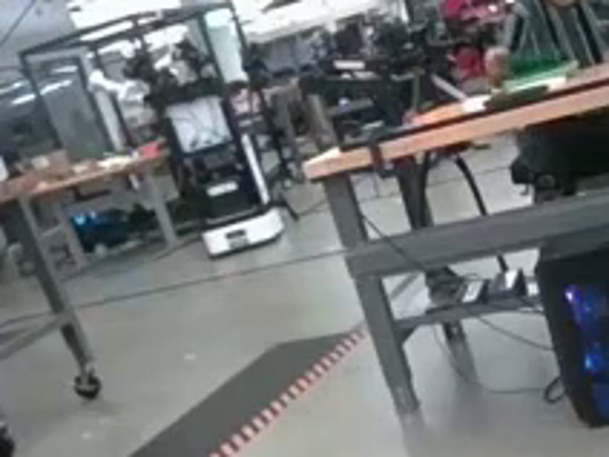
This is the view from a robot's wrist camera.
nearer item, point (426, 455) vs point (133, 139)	point (426, 455)
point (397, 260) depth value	2.80 m
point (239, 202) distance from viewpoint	6.37 m
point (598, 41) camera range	2.85 m
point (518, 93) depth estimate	2.71 m
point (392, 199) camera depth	3.18 m
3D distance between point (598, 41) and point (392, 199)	0.84 m
